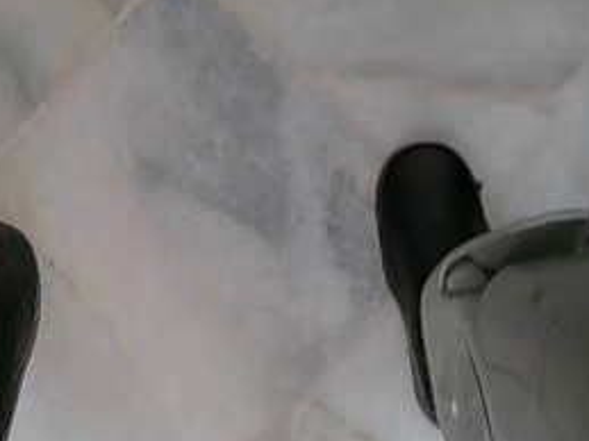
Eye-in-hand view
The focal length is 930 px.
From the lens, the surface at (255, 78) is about 24.6 inches away.
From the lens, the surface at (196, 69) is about 24.6 inches away.
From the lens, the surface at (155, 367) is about 25.5 inches away.
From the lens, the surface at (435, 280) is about 15.8 inches away.
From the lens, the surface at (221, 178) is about 24.9 inches away.
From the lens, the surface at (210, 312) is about 25.3 inches away.
